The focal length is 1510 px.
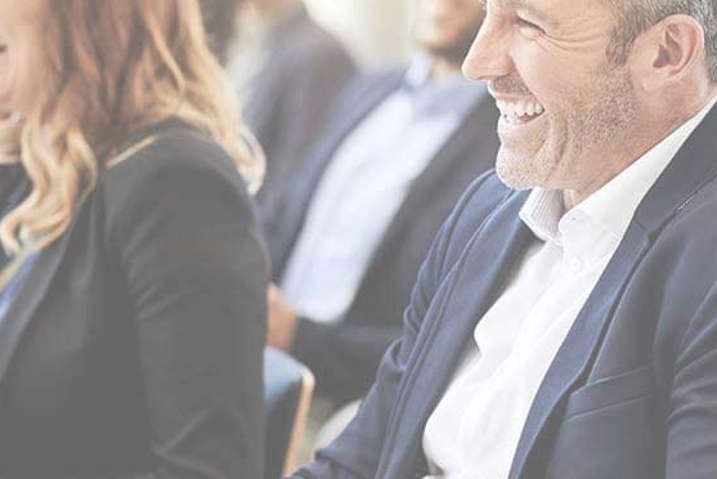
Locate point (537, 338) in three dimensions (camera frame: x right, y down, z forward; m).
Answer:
(0.17, 0.09, 1.42)

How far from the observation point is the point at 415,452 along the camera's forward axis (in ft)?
4.95

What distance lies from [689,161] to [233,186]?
64 cm

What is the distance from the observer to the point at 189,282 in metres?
1.73

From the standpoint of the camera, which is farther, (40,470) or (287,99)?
(287,99)

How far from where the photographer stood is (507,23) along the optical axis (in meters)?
1.41

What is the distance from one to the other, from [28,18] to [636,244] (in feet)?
2.92

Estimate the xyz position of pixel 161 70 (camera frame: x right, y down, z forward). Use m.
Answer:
(-0.25, -0.22, 1.92)

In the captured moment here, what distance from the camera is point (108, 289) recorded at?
179cm

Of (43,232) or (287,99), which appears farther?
(287,99)

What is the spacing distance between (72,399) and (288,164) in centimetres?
218

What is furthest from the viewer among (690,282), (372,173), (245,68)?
(245,68)

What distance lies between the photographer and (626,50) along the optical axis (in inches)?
53.3

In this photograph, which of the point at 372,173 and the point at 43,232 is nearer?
the point at 43,232

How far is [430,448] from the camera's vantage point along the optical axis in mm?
1514

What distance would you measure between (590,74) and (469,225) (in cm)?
30

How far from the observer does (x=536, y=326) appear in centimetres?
143

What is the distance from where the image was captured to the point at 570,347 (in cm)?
134

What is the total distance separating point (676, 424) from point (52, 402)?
0.84 m

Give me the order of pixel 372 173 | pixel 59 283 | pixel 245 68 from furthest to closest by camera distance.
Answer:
1. pixel 245 68
2. pixel 372 173
3. pixel 59 283

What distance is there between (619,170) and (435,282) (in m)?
0.30

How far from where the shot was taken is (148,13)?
1.89m

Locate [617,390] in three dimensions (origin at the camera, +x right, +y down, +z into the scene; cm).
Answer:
(22, 13, 128)
